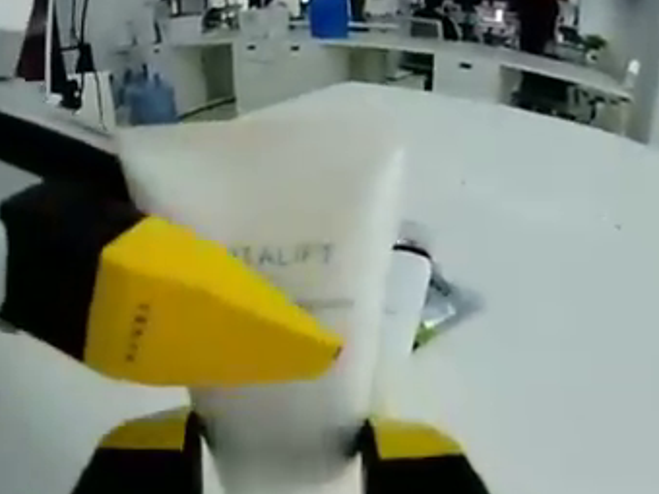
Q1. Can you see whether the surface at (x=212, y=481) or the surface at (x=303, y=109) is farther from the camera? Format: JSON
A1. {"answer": "surface at (x=303, y=109)"}

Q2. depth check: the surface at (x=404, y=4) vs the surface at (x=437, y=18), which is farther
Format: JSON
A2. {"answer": "surface at (x=404, y=4)"}

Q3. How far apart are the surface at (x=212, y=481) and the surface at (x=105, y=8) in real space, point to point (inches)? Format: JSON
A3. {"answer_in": 187.4}

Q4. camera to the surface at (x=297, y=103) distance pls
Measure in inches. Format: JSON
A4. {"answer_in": 35.3}

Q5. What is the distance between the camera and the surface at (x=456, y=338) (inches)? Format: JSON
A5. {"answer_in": 11.3}

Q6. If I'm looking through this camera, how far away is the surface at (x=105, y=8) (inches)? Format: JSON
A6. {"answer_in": 131.9}

